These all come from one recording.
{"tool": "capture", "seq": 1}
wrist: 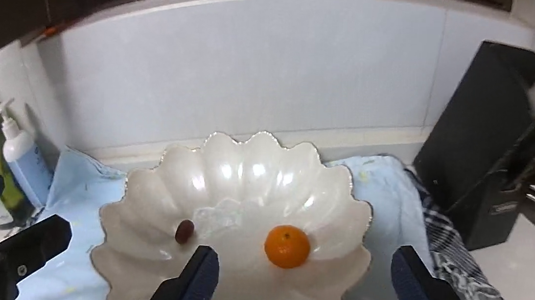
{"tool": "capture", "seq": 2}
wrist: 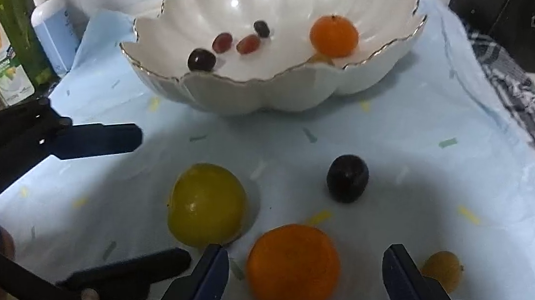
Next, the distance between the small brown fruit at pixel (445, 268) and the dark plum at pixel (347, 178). Just about 0.076 meters.
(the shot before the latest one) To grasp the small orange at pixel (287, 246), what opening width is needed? Best guess: 0.046 meters.
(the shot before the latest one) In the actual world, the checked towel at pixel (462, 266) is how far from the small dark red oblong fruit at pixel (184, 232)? That's roughly 0.326 meters.
